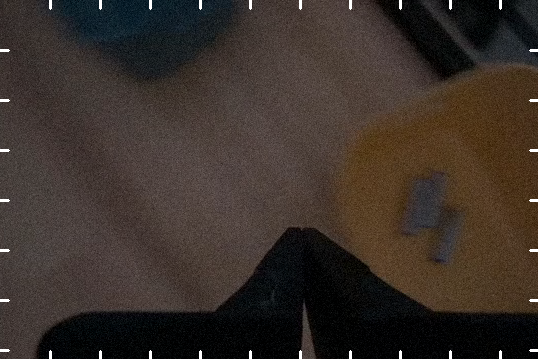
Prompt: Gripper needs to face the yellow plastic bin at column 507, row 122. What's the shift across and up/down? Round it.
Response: Right 14 centimetres / up 2 centimetres

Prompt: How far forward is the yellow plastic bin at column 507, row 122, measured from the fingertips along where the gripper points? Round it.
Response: 11 centimetres

